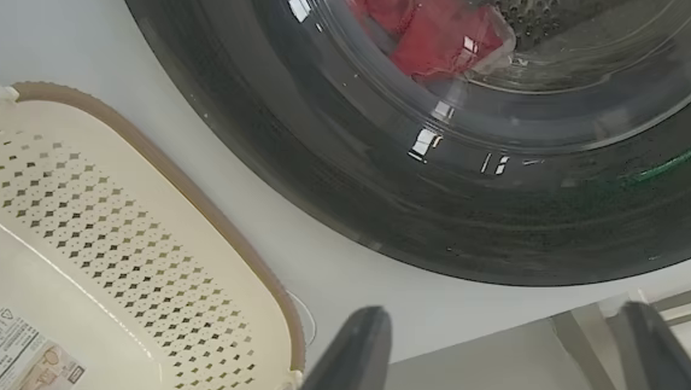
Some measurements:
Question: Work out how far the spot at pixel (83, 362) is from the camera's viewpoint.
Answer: 20.6 inches

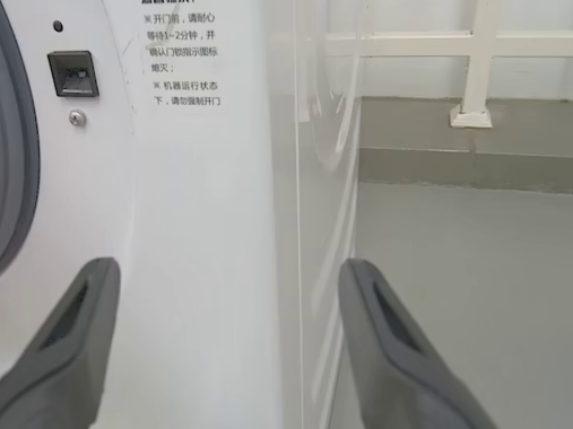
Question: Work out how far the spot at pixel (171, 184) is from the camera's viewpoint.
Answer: 9.7 inches

